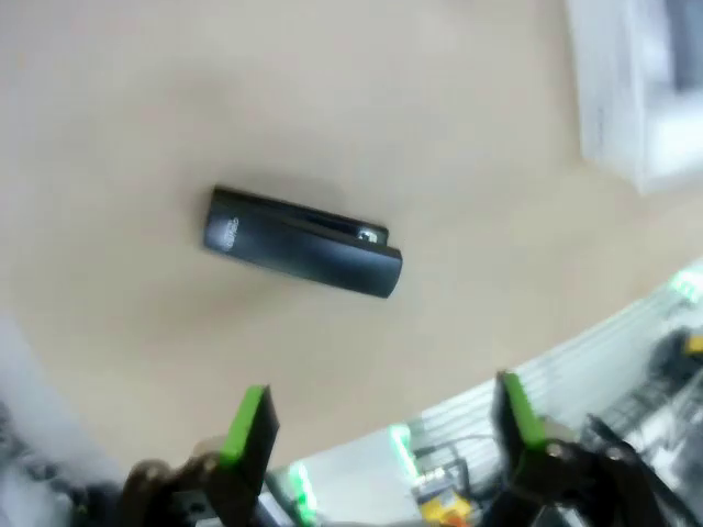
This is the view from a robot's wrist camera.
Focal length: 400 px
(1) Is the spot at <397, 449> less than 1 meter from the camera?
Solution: Yes.
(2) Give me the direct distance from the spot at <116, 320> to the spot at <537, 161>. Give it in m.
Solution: 0.343 meters.
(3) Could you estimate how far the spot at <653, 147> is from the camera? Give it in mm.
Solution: 235 millimeters.
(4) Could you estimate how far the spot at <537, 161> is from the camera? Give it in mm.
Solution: 291 millimeters.
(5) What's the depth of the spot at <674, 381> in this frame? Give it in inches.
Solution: 30.0 inches.
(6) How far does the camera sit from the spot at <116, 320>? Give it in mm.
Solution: 248 millimeters.
